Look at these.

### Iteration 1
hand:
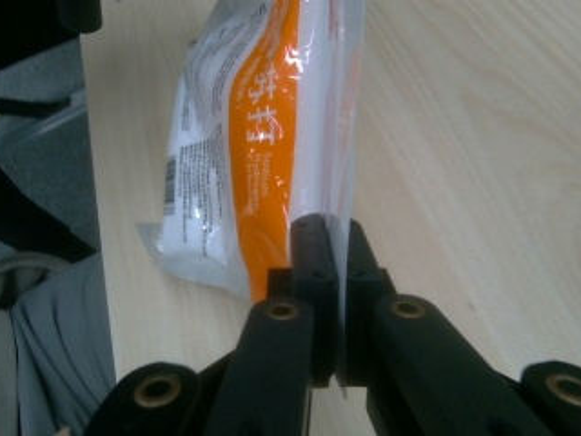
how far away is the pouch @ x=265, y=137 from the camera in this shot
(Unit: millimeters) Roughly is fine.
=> ~139 millimeters
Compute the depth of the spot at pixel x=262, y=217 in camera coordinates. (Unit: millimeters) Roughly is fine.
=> ~149 millimeters

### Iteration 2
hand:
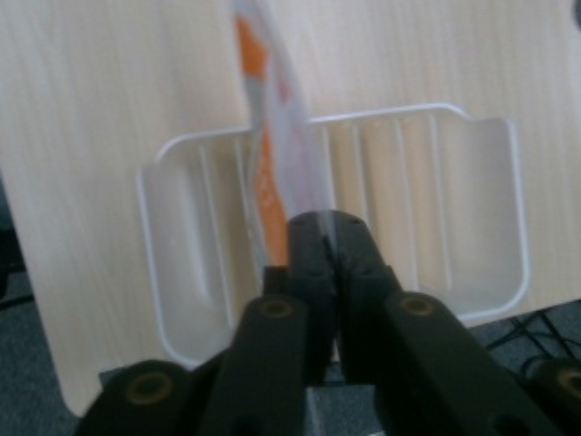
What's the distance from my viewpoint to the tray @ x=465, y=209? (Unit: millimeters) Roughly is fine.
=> ~320 millimeters
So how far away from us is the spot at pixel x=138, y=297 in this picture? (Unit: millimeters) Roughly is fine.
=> ~322 millimeters
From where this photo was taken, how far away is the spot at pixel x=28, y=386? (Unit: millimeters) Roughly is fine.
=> ~938 millimeters
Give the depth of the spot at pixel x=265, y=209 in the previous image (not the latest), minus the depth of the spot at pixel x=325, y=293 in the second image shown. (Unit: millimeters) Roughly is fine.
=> 64 millimeters
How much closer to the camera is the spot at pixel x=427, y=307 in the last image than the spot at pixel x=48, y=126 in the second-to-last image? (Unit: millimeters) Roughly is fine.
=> 1152 millimeters
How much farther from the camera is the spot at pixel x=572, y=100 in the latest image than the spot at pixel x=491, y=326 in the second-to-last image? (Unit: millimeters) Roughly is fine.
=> 172 millimeters
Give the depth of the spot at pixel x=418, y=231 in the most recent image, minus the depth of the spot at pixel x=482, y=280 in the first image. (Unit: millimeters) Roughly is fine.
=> 152 millimeters
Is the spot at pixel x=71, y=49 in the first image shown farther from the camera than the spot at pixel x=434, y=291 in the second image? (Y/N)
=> Y
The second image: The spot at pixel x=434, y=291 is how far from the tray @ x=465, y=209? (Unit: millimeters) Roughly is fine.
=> ~74 millimeters
